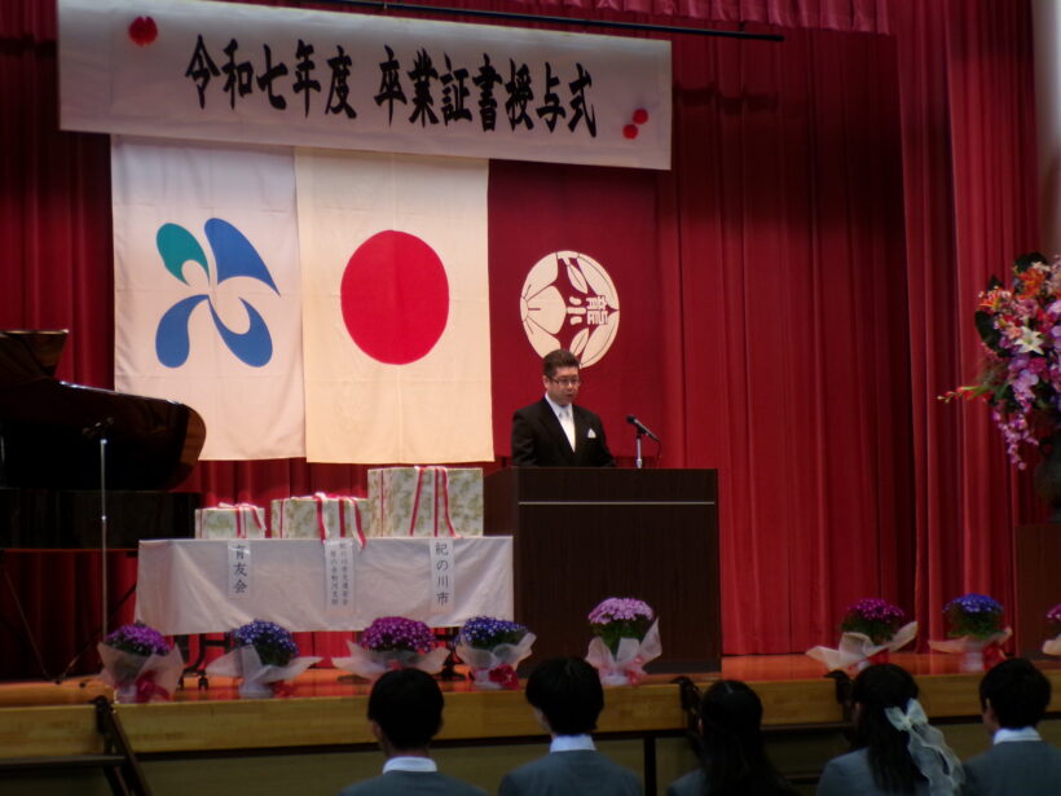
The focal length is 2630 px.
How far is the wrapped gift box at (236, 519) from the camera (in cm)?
1266.9
